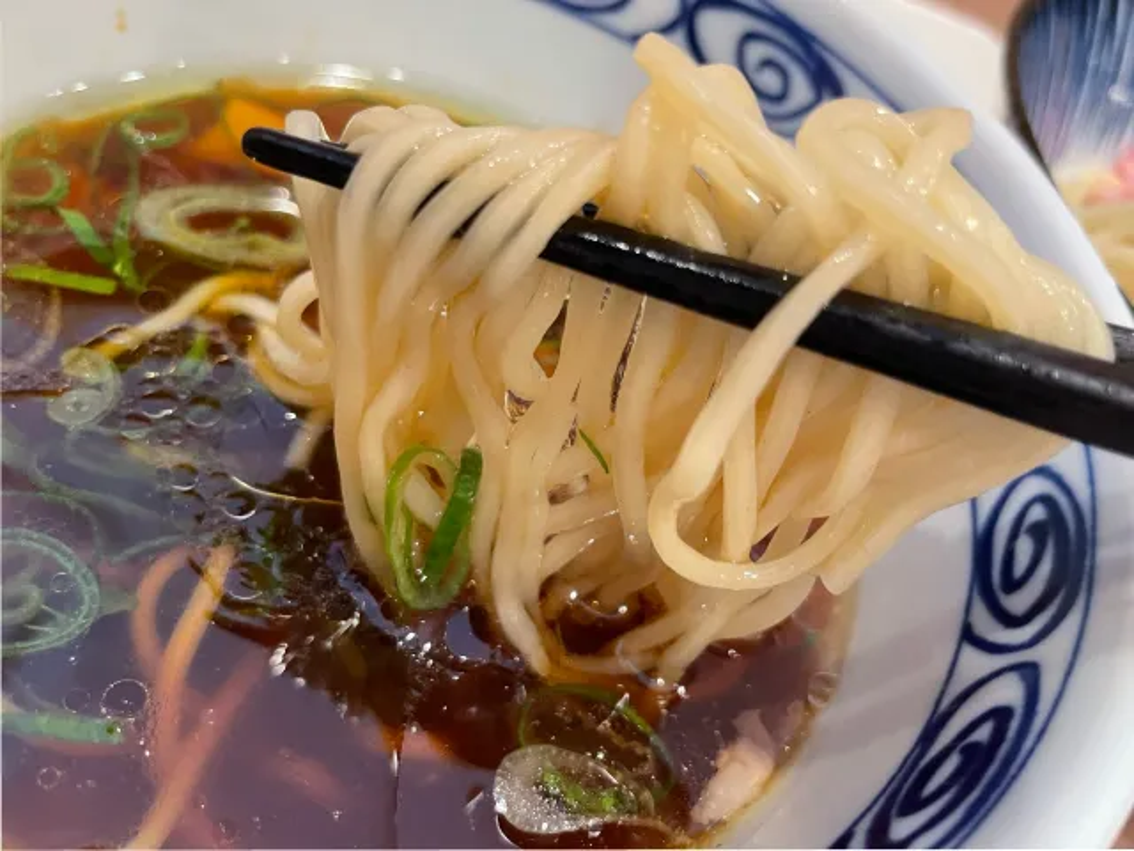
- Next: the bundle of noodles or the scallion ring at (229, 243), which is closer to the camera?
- the bundle of noodles
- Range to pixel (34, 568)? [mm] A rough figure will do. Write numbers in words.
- one hundred eighty-six millimetres
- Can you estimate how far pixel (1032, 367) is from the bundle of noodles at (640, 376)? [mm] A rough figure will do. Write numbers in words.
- thirty-nine millimetres
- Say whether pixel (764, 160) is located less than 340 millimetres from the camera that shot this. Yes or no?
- yes
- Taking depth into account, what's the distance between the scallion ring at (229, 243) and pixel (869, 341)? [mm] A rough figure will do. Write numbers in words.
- one hundred twelve millimetres
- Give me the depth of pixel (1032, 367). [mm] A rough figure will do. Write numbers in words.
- one hundred forty-two millimetres
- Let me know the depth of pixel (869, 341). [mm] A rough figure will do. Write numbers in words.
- one hundred forty-six millimetres
